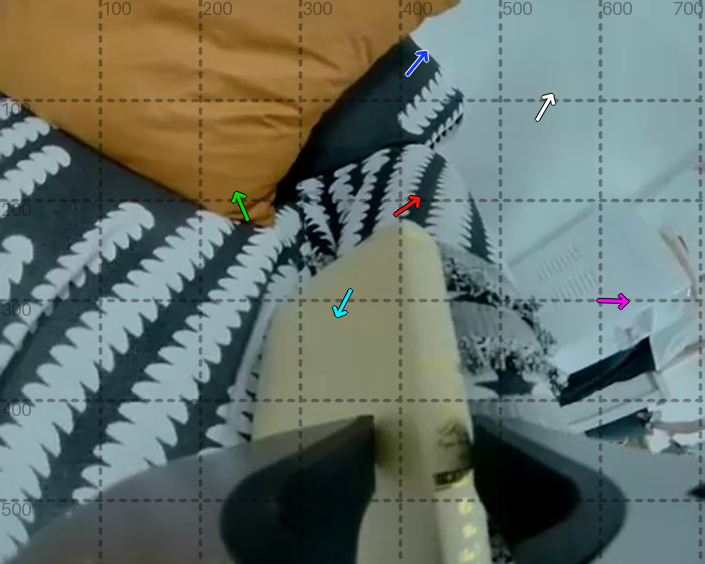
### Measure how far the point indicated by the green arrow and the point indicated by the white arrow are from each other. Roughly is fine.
It's about 54 centimetres.

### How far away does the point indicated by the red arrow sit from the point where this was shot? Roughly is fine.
26 centimetres.

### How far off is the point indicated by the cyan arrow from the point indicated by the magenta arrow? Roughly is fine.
About 57 centimetres.

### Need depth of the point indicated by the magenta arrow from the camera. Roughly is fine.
About 33 centimetres from the camera.

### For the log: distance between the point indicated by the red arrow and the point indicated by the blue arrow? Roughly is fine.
approx 26 centimetres

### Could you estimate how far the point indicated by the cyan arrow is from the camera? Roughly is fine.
It's roughly 14 centimetres from the lens.

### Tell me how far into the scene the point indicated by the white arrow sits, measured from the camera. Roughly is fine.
That's 33 centimetres.

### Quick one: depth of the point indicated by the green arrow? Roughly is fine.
27 centimetres, roughly.

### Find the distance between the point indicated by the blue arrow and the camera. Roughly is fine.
31 centimetres from the camera.

